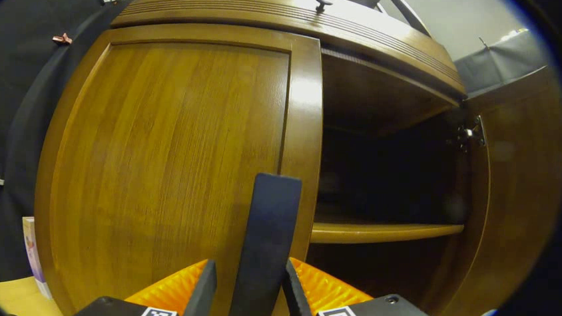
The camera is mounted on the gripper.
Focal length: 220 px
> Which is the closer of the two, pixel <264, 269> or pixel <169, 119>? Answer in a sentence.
I'd say pixel <264, 269>.
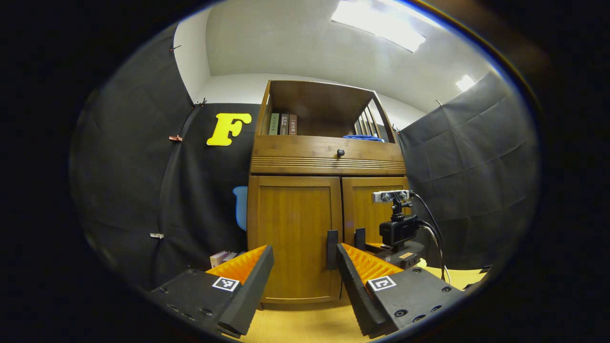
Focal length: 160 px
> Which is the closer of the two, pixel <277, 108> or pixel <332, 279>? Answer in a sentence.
I'd say pixel <332, 279>.
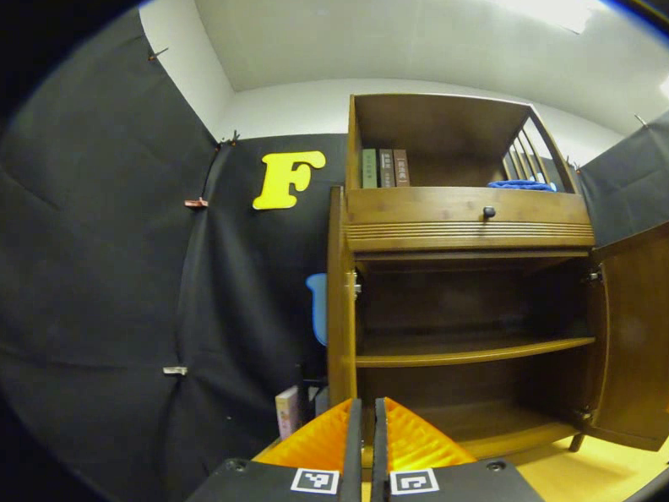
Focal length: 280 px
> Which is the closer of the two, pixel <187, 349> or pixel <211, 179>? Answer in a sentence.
I'd say pixel <187, 349>.
